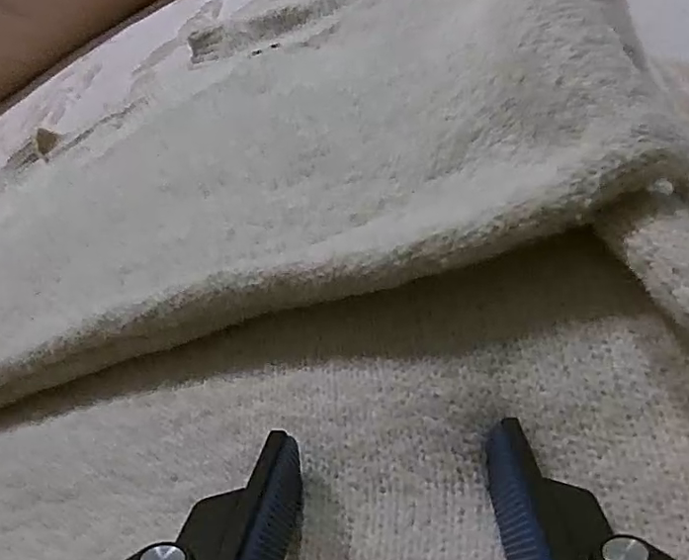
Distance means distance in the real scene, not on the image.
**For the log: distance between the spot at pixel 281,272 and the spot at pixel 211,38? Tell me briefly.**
Roughly 22.6 centimeters.

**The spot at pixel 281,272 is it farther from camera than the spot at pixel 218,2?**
no

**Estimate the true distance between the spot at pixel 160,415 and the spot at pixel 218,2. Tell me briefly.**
About 35.3 centimeters apart.

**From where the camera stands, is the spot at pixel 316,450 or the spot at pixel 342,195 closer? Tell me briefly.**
The spot at pixel 316,450 is nearer.

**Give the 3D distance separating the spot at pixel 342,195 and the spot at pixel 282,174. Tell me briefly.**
I'd say 3.1 centimeters.

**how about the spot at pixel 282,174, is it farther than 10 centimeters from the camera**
yes

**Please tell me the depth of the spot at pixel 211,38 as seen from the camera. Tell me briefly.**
31.4 centimeters, roughly.

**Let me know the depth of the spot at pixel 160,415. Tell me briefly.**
Roughly 14.1 centimeters from the viewpoint.

